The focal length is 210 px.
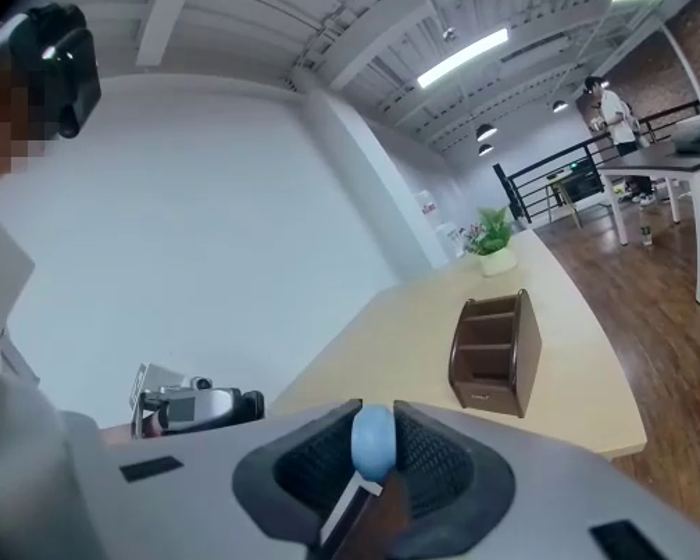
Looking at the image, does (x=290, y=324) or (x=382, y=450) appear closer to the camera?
(x=382, y=450)

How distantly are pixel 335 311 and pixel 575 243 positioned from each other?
2.586 m

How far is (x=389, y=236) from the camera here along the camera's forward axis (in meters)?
1.550

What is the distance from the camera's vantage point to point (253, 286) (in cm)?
86.4

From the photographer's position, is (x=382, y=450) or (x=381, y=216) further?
(x=381, y=216)

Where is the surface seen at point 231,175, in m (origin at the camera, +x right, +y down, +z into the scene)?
(-0.619, -0.533, 0.986)

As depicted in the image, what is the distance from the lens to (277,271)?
0.956 meters

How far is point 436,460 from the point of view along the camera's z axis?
0.058 m

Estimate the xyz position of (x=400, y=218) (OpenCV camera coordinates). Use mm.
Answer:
(358, -448, 1465)

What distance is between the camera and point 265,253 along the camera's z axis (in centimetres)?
96.0

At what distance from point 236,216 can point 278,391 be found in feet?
2.580

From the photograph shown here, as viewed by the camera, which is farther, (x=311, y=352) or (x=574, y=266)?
(x=574, y=266)

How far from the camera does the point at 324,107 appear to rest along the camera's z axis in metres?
1.443

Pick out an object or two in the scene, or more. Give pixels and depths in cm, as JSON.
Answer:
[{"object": "utility knife", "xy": [372, 439], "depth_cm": 7.9}]

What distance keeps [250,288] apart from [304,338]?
311 millimetres

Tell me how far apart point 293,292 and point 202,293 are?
0.382 meters

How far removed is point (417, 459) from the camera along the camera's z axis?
6.7 cm

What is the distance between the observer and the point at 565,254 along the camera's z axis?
1.494 metres
